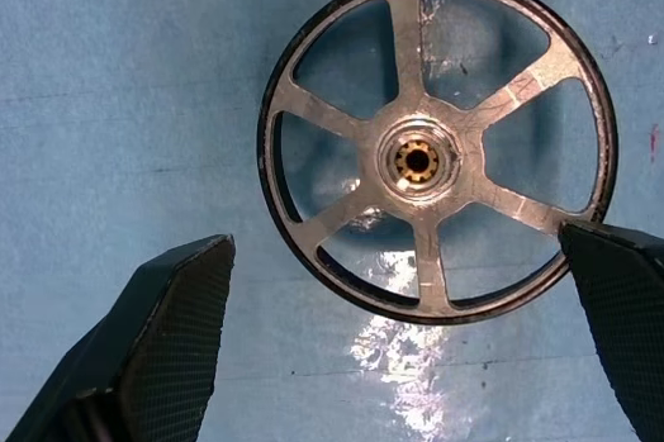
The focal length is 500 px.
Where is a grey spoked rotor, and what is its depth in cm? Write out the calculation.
Pixel: (421, 148)
Edges: (336, 290), (536, 0)
Apparent span = sqrt((536 - 336)**2 + (290 - 0)**2) = 352 px
Actual span ~ 8.3 cm
Distance = focal length * actual span / apparent span = 500 * 8.3 / 352 = 11.8 cm
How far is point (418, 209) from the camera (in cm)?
11.8
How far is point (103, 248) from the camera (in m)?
0.158
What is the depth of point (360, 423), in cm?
18.0
